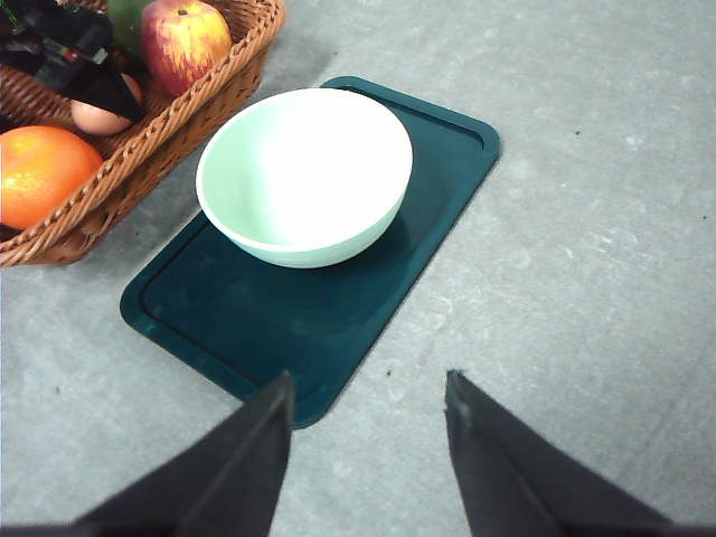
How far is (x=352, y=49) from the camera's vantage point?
0.465 m

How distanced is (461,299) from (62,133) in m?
0.291

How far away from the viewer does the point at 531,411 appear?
28.6 cm

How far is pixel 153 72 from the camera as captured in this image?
401mm

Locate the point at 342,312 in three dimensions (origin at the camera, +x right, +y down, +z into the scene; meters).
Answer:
(-0.016, 0.029, 0.323)

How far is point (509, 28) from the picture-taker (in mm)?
462

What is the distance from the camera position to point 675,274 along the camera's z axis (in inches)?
12.68

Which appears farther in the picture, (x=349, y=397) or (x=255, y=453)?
(x=349, y=397)

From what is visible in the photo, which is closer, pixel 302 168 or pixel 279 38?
pixel 302 168

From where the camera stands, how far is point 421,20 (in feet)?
1.571

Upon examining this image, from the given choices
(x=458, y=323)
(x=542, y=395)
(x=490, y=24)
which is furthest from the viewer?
(x=490, y=24)

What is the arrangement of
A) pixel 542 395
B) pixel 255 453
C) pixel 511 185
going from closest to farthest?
pixel 255 453 → pixel 542 395 → pixel 511 185

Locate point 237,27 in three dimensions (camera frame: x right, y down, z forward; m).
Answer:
(-0.111, -0.204, 0.433)

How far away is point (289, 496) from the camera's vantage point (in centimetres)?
27.3

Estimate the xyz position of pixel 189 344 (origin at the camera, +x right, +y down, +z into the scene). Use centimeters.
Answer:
(-11.2, 4.8, 31.8)

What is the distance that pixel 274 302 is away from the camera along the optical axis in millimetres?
332

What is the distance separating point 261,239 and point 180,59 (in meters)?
0.160

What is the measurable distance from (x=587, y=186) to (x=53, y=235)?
1.151 ft

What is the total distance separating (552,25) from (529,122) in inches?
4.98

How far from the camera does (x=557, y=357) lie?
0.301m

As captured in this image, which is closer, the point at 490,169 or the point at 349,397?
the point at 349,397

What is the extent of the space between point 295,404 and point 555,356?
0.509 ft

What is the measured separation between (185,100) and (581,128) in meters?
0.292
